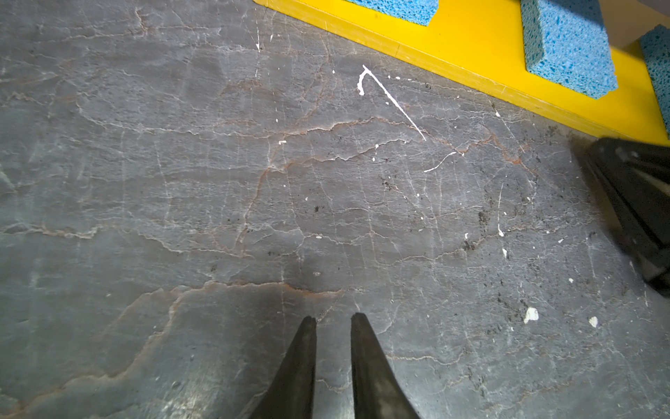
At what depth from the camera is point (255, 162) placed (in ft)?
0.456

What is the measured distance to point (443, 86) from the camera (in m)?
0.188

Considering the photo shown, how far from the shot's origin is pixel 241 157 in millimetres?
138

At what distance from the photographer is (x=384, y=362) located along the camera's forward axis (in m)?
0.069

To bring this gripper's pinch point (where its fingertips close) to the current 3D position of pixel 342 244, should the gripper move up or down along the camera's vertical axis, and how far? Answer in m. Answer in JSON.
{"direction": "up", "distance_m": 0.026}

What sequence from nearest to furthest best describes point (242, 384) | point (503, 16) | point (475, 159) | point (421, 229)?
point (242, 384) → point (421, 229) → point (475, 159) → point (503, 16)

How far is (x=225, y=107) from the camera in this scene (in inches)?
5.67

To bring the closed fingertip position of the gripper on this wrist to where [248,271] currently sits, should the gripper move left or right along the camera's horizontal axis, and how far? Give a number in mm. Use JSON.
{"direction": "left", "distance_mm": 44}

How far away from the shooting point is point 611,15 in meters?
0.254

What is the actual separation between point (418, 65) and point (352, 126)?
8.0cm

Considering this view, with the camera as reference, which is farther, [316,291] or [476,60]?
[476,60]

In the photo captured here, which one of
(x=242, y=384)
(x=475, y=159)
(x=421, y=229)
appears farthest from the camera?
(x=475, y=159)

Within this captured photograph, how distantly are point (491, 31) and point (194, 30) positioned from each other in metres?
0.232

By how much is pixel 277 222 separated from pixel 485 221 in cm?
14.0

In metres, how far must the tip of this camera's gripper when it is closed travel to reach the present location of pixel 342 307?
0.035

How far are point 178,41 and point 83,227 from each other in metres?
0.114

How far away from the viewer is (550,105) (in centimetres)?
19.4

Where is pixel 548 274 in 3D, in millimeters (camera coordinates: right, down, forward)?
(147, 49, 162)

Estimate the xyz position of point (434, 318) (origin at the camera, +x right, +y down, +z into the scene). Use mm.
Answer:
(58, 65, 137)

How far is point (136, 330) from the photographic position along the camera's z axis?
107 millimetres

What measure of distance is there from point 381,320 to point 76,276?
149 millimetres

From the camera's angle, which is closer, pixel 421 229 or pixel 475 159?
pixel 421 229

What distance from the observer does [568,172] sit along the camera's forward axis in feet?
0.632

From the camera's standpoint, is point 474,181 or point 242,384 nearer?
point 242,384

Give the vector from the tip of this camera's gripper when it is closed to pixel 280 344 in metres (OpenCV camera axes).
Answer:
(-0.027, 0.017, 0.023)

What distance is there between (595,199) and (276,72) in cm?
26.6

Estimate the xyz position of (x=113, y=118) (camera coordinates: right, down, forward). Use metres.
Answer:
(-0.121, -0.041, 0.128)
